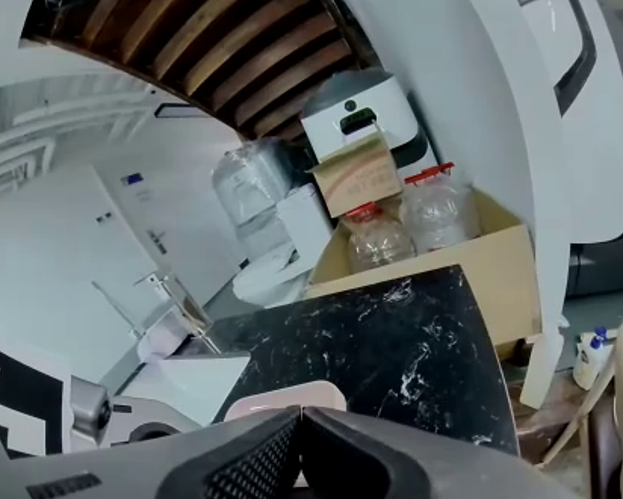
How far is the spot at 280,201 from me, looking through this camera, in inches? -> around 39.8 in
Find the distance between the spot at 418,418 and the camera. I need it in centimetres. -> around 13.1 cm
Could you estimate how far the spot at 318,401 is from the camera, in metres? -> around 0.170 m
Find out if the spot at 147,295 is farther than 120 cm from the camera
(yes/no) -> yes
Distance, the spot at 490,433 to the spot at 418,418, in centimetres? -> around 5.3 cm
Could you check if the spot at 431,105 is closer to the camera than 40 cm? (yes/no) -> no
